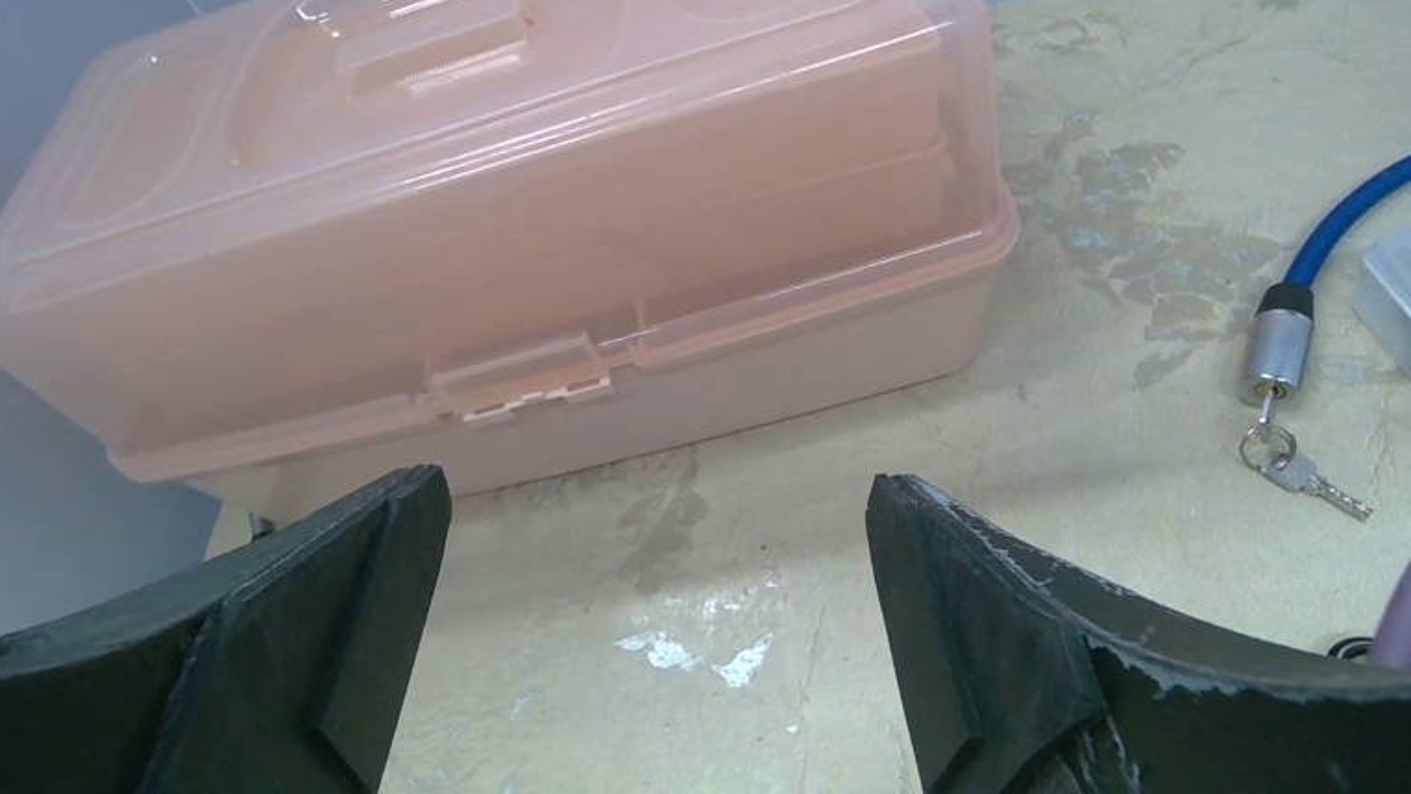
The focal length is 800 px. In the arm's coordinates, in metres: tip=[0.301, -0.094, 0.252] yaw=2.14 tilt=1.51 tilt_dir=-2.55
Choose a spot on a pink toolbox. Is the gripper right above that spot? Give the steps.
Pink toolbox: pixel (537, 206)
Where the gripper would land: (823, 757)
Error right in the picture ≈ -0.064 m
Error up in the picture ≈ 0.145 m
Picture right, in the arm's axes = (cos(yaw), sin(yaw)) = (cos(2.14), sin(2.14)) = (-0.539, 0.842)
Picture up, in the arm's axes = (-sin(yaw), cos(yaw)) = (-0.842, -0.539)
Move = error right * picture right + error up * picture up = -0.064 * (-0.539, 0.842) + 0.145 * (-0.842, -0.539) = (-0.088, -0.132) m
Target = tip + move = (0.301, -0.094) + (-0.088, -0.132) = (0.213, -0.226) m
Length of the move = sqrt((-0.088)^2 + (-0.132)^2) = 0.159 m
Lined up (within 0.02 m)? 0.159 >= 0.02, so no
